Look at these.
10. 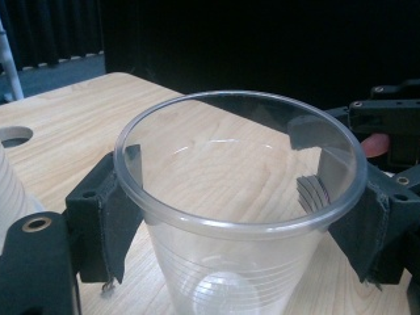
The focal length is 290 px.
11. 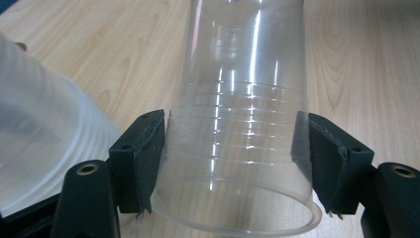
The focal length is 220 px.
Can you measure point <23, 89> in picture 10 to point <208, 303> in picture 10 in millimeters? 2075 mm.
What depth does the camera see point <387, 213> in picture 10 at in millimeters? 68 mm.
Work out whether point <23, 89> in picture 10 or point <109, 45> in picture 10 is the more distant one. Point <23, 89> in picture 10.
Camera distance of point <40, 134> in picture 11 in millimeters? 81 mm.
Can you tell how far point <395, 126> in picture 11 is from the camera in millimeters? 177 mm.
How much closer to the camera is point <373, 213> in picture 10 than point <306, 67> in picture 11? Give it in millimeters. 147 mm.
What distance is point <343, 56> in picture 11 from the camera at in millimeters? 221 mm.
